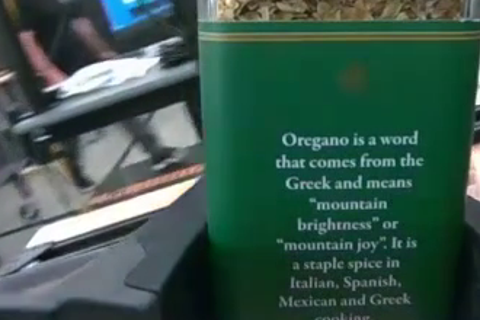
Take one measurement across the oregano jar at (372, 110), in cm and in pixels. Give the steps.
Real size ≈ 4.2 cm
Endpoints: (204, 110), (474, 110)
Size in the image = 474 - 204 = 270 px
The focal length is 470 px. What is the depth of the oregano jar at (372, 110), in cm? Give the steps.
Depth = focal length · real size / size in the image = 470 · 4.2 / 270 = 7.3 cm
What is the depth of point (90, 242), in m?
0.69
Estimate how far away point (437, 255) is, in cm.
7.5
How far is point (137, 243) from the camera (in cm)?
7.3
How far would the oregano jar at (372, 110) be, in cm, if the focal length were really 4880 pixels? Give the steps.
Depth = focal length · real size / size in the image = 4880 · 4.2 / 270 = 75.9 cm
